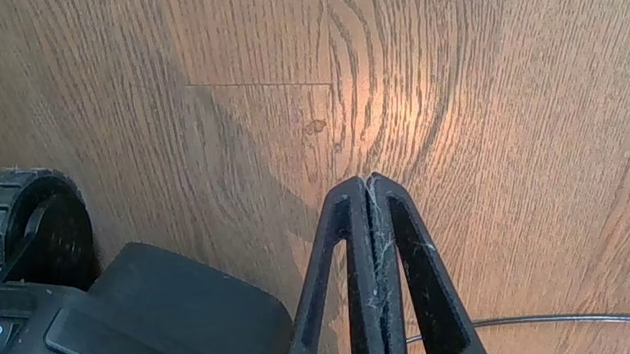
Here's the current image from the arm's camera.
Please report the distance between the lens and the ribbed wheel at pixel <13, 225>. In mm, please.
About 426 mm
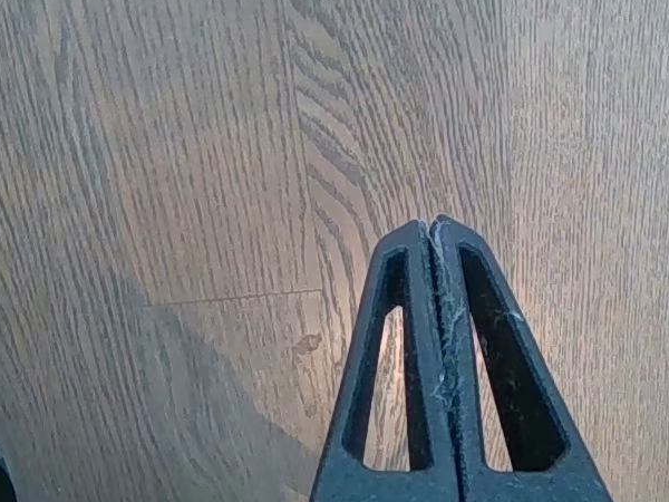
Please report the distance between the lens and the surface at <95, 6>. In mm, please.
About 416 mm
